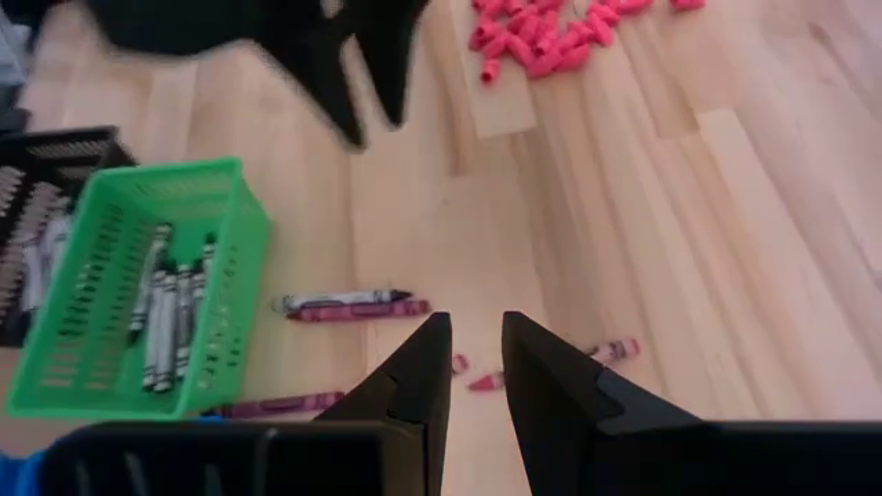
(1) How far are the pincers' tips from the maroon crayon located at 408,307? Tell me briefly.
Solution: The maroon crayon located at 408,307 is located 0.160 metres from the end effector's fingertips.
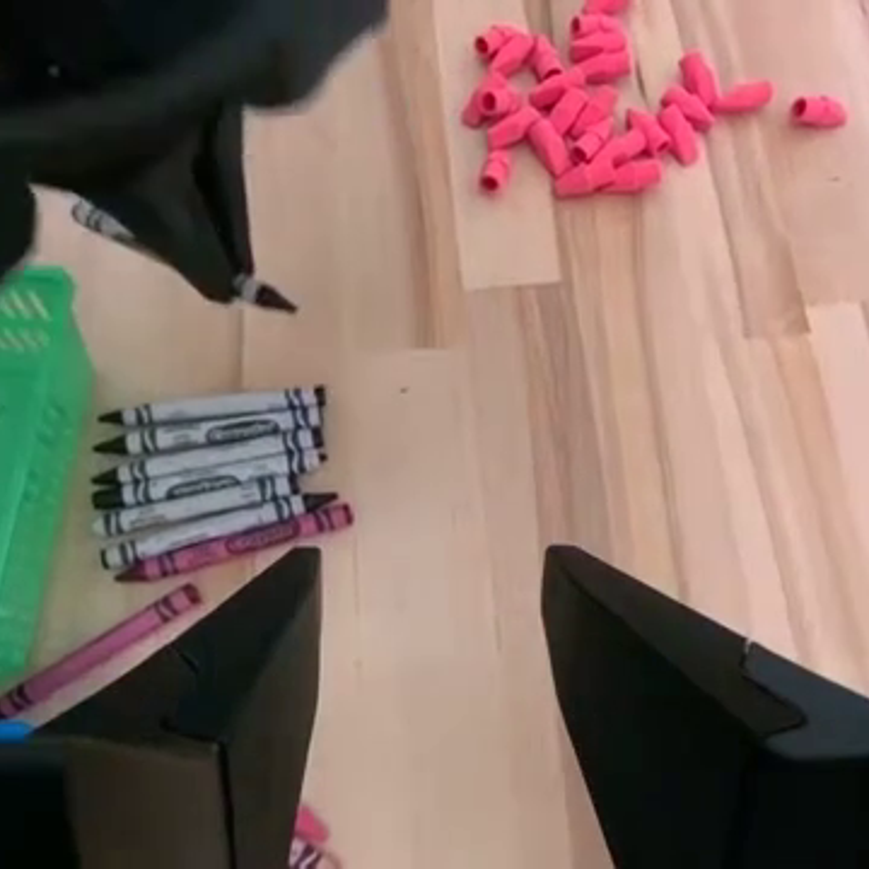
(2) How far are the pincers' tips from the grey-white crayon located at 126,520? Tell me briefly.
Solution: The grey-white crayon located at 126,520 is located 0.215 metres from the end effector's fingertips.
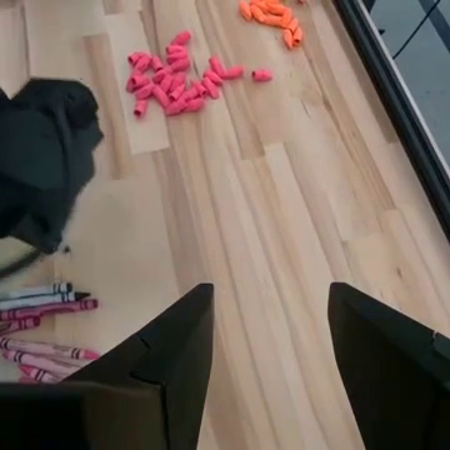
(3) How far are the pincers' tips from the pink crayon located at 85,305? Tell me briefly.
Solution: The pink crayon located at 85,305 is located 0.289 metres from the end effector's fingertips.
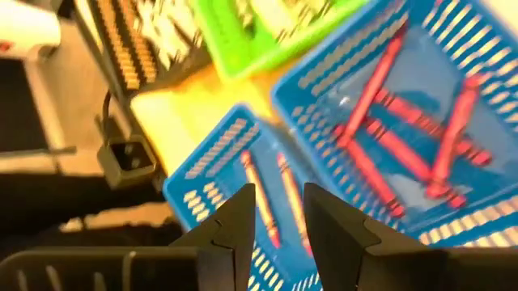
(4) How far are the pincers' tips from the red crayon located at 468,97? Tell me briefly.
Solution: The red crayon located at 468,97 is located 0.133 metres from the end effector's fingertips.
